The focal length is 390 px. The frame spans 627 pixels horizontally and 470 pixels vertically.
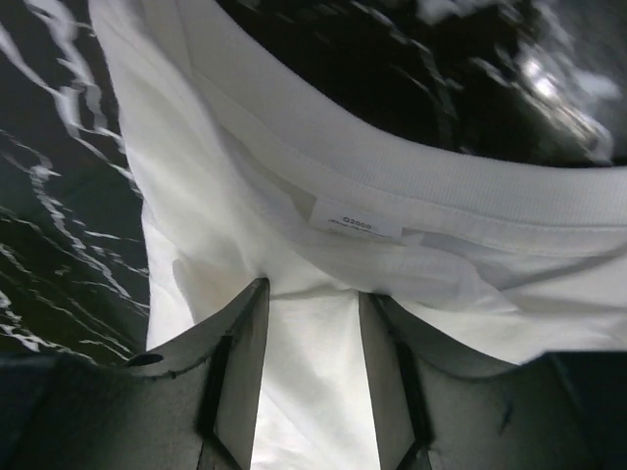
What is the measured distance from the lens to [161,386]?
4.9cm

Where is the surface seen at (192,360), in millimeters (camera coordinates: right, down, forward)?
(-24, 24, 75)

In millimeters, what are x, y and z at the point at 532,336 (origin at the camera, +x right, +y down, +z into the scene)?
(72, 33, 128)

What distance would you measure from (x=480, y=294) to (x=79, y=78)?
15.4cm

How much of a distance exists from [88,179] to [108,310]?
0.093 metres

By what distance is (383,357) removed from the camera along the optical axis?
10.0 centimetres

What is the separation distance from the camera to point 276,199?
5.02 inches

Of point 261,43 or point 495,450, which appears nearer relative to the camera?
point 495,450

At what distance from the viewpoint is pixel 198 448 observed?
68mm

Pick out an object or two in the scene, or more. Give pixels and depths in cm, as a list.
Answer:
- collar (411, 187): 11.5 cm

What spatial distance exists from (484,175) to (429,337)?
0.051 meters

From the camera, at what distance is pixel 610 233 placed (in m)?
0.107

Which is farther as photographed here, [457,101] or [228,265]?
[228,265]

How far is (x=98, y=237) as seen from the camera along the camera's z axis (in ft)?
0.595

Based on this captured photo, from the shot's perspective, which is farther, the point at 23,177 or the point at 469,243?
the point at 23,177

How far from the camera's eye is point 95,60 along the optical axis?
0.125 metres

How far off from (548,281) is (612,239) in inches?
0.81

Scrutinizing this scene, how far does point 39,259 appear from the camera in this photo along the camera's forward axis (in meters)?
0.208
